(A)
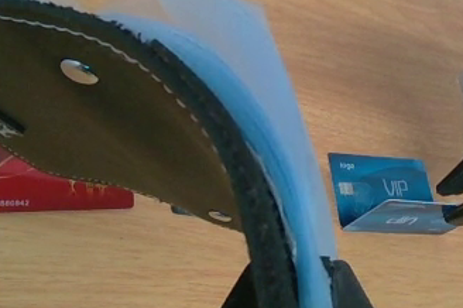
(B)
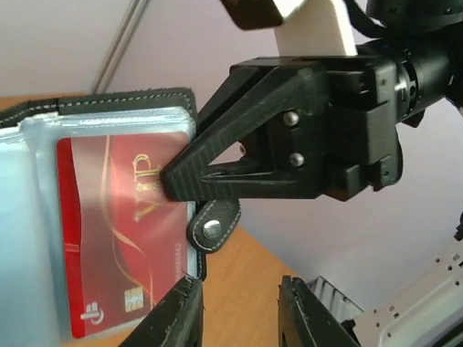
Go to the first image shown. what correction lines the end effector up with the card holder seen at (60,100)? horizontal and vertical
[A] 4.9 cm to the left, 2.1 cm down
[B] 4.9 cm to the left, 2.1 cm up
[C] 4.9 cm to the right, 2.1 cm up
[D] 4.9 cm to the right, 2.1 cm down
[B]
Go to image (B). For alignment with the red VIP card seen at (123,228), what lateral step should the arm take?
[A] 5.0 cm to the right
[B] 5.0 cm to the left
[B]
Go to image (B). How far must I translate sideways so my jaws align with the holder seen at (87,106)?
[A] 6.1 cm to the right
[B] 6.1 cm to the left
[B]
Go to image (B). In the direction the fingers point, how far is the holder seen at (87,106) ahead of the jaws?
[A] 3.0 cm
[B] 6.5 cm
[B]
